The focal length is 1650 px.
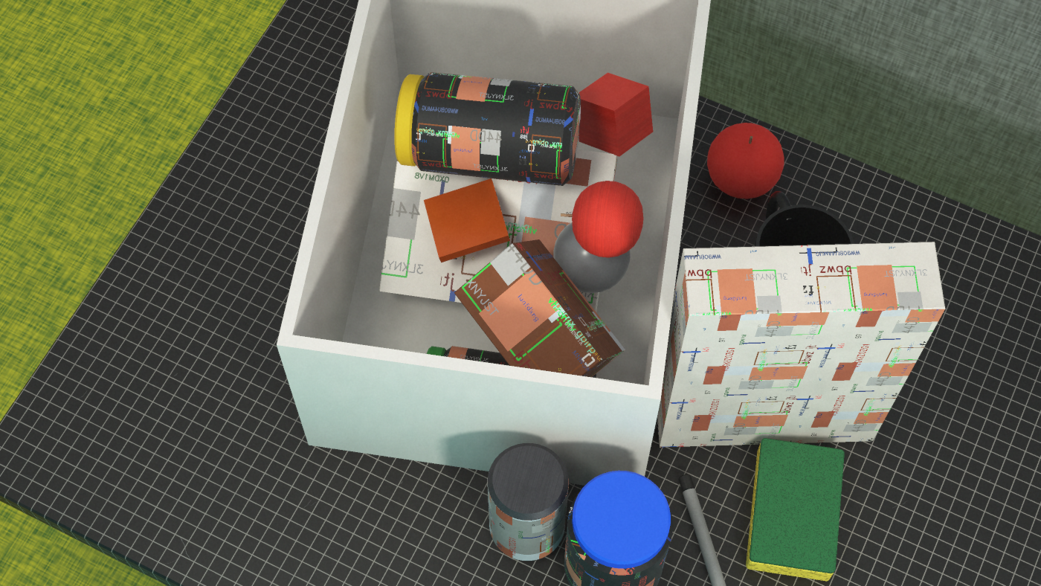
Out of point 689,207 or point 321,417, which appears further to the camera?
point 689,207

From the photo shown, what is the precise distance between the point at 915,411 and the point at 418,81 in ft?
1.762

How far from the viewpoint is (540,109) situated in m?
1.382

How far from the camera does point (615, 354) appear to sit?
1.373m

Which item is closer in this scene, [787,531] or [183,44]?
[787,531]

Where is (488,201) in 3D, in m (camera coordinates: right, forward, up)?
(-0.028, 1.453, 0.080)

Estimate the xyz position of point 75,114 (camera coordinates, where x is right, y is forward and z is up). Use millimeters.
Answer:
(-655, 2431, 263)

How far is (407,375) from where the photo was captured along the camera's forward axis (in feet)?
4.250

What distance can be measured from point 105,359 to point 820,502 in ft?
2.155

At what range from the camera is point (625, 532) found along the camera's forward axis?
1303mm

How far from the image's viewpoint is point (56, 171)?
2.388m

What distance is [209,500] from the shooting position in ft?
4.777

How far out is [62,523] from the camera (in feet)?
4.745

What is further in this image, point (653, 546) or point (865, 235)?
point (865, 235)

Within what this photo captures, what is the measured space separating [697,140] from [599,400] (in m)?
0.424

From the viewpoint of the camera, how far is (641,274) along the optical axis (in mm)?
1551

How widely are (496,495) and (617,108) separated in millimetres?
355
